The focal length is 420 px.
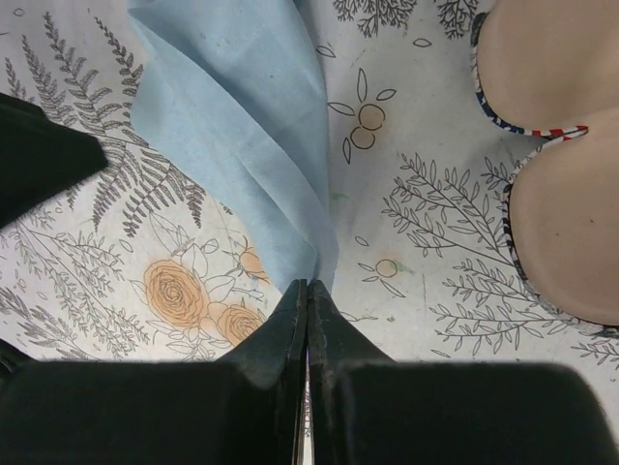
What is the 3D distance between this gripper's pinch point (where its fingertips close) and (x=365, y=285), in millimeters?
33

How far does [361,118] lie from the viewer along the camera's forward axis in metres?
0.150

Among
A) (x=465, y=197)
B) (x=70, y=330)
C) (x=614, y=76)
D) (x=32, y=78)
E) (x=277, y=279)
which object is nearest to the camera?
(x=614, y=76)

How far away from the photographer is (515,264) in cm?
11.0

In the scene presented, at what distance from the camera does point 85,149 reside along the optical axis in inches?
5.55

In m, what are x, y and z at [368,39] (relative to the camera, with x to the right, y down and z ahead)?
(0.020, -0.065, 0.140)

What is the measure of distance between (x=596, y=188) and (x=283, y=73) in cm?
11.0

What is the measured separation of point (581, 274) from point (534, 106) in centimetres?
5.1

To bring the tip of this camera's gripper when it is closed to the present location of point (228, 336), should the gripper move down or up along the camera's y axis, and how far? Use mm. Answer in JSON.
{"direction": "down", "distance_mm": 33}

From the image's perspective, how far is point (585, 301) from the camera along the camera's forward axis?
99 millimetres

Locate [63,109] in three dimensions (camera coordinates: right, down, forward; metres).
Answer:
(-0.118, -0.059, 0.200)

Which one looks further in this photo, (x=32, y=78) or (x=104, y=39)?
(x=32, y=78)

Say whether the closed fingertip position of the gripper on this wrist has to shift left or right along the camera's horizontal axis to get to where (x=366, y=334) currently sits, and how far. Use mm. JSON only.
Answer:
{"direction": "right", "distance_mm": 25}

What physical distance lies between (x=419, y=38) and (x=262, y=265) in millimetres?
109

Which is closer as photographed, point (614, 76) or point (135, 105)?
point (614, 76)

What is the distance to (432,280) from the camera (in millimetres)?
161

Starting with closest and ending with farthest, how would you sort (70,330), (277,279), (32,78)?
(277,279) < (32,78) < (70,330)

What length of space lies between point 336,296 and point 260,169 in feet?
0.208

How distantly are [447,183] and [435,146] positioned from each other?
0.014m

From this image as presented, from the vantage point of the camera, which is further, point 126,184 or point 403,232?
point 126,184

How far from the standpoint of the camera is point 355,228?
16.6 cm

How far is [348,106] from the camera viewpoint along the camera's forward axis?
150 millimetres

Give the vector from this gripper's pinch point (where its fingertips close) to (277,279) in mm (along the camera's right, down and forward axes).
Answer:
(-13, 0, 27)

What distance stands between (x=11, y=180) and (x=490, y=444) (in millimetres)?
145

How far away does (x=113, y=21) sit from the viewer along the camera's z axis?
0.568 ft

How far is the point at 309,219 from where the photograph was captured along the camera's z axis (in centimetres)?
15.8

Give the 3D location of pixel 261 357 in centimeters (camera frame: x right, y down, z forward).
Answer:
(-0.9, 2.4, 8.0)
